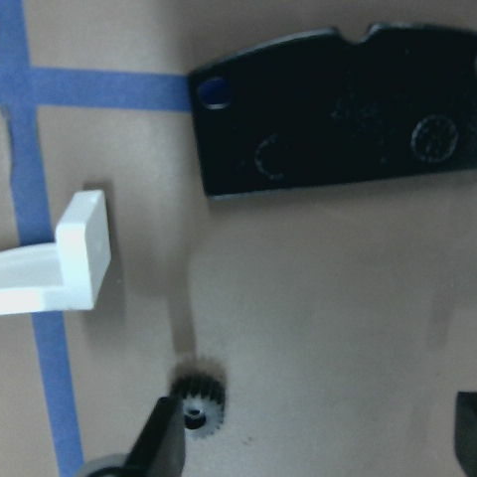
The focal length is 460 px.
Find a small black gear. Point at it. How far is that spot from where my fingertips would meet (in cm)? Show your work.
Where the fingertips would meet: at (316, 405), depth ≈ 16.0 cm
Small black gear: at (200, 392), depth ≈ 16.2 cm
Ahead = object depth − fingertip depth = 16.2 − 16.0 = 0.2 cm
Right of the fingertips ≈ -4.1 cm
Down from the fingertips ≈ -0.4 cm
Straight-line distance = √(ahead² + right² + down²) = √(0.2² + (-4.1)² + (-0.4)²) = 4.1 cm
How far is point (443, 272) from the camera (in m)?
0.16
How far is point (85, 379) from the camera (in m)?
0.16
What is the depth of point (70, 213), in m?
0.12
